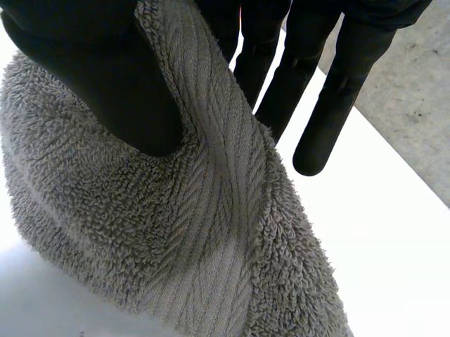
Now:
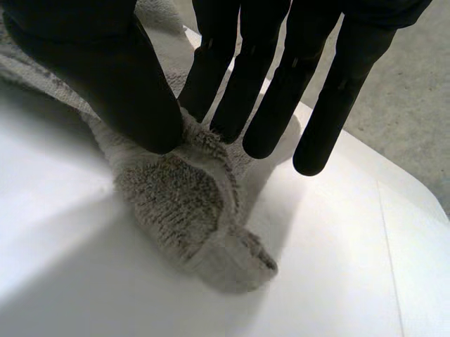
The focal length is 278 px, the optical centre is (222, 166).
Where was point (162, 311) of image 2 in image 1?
out of view
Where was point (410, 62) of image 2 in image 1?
out of view
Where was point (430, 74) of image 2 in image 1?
out of view
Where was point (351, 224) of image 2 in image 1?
out of view
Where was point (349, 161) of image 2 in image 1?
out of view
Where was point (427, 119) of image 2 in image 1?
out of view
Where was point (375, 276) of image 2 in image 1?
out of view
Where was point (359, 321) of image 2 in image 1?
out of view
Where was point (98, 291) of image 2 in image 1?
out of view
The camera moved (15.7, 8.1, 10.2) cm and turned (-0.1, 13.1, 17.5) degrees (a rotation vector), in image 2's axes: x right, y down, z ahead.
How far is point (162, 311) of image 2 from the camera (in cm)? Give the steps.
In image 1: out of view, so can't triangulate
Depth: about 10.5 cm
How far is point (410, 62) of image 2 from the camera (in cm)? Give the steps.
In image 1: out of view, so can't triangulate
Depth: about 44.5 cm
